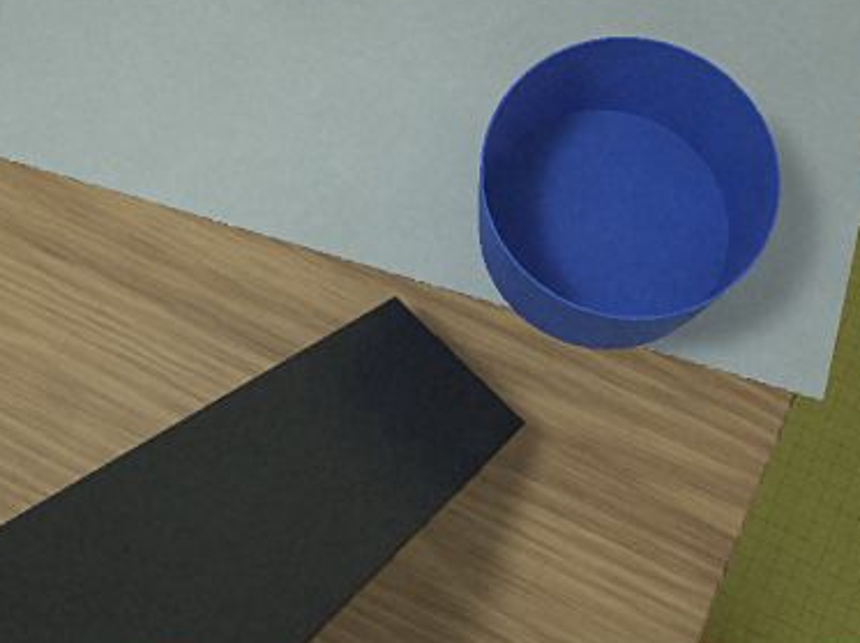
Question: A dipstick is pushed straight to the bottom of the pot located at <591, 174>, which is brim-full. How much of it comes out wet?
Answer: 6.3 cm

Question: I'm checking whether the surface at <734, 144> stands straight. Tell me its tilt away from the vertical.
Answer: 1°

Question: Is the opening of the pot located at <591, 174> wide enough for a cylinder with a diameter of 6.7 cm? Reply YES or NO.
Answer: YES

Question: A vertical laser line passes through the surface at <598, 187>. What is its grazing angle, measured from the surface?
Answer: 90°

